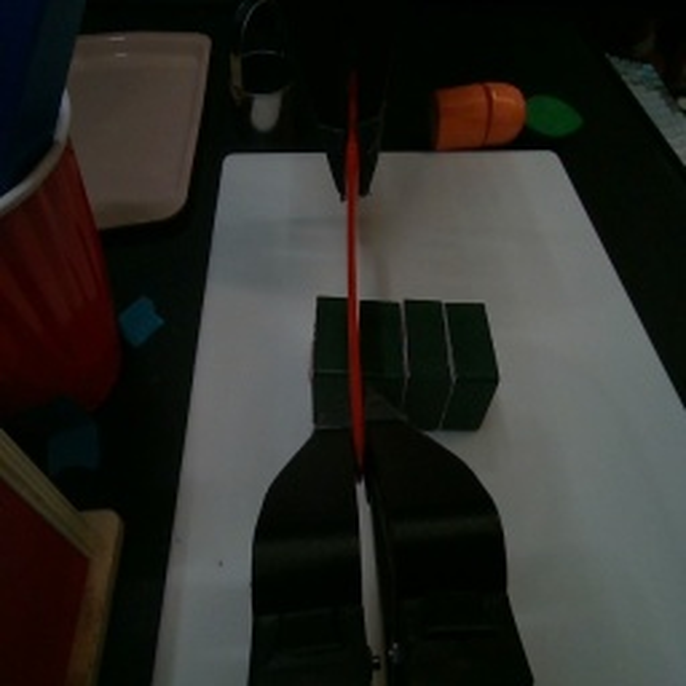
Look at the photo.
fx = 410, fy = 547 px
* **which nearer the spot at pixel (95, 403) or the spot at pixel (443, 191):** spot at pixel (95, 403)
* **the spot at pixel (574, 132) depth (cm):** 32.0
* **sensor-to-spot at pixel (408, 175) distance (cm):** 28.2
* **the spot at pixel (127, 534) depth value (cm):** 15.9
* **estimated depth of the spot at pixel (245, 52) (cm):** 29.5
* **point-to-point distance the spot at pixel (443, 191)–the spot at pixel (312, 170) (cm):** 8.8
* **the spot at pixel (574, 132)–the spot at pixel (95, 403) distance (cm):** 35.3
